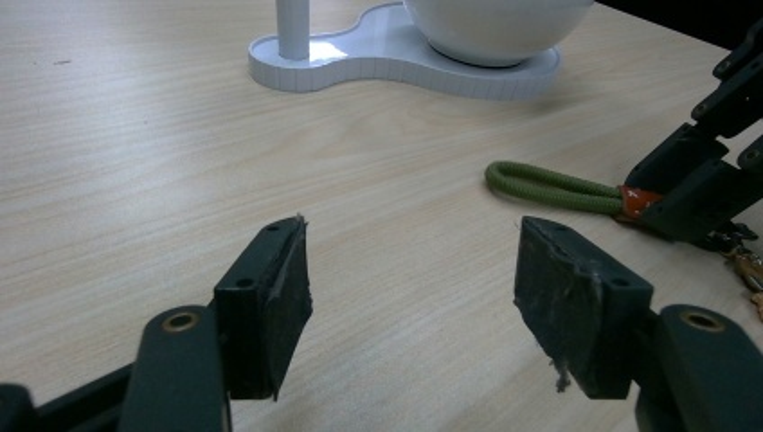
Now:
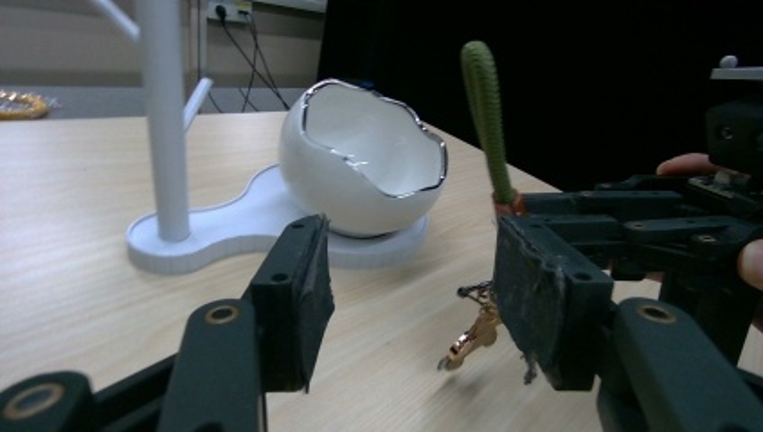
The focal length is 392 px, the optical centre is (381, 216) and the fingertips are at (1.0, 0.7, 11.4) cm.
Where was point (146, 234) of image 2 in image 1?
[268, 53]
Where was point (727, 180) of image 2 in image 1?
out of view
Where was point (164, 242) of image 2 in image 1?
[287, 59]
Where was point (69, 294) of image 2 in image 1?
[204, 100]
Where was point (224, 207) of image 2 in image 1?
[339, 37]
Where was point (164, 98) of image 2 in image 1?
out of view
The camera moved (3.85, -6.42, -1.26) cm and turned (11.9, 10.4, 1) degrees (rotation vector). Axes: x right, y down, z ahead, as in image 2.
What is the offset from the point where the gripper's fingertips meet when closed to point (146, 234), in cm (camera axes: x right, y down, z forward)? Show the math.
Same point in image 1: (268, 53)
Lens distortion: small
With the camera's turn undone = (268, 53) rotated by (-11.9, -10.4, -1) degrees = (193, 137)
Shift in y = 137 - 234 = -97 px
Pixels from centre = 137 - 216 = -79 px
Depth = (focal length * move down - pixels from centre * move ahead) / shift = (392 * (-6.42) - (-79) * (-1.26)) / (-97) = (-2516.64 - 99.54) / (-97) = -2616.18 / (-97) = 27.0 cm
Right of the camera = (x - centre x) * depth / focal length = (146 - 381) * 27.0 / 392 = -16.2 cm
Down from the camera = (y - centre y) * depth / focal length = (234 - 216) * 27.0 / 392 = 1.2 cm
Offset = (right, down, depth) - fingertips = (-16.2, 1.2, 27.0) - (1.0, 0.7, 11.4) = (-17.2, 0.5, 15.6) cm
If I closed now, would that point be between the fingertips? no
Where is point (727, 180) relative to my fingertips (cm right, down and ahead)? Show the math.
Same point in image 1: out of view, so can't triangulate
Depth ~ 18.3 cm
Right of the camera ~ 16.4 cm
Down from the camera ~ -1.7 cm
Offset = (right, down, depth) - fingertips = (16.4, -1.7, 18.3) - (1.0, 0.7, 11.4) = (15.4, -2.4, 6.9) cm
If I closed now, would that point be between the fingertips? no
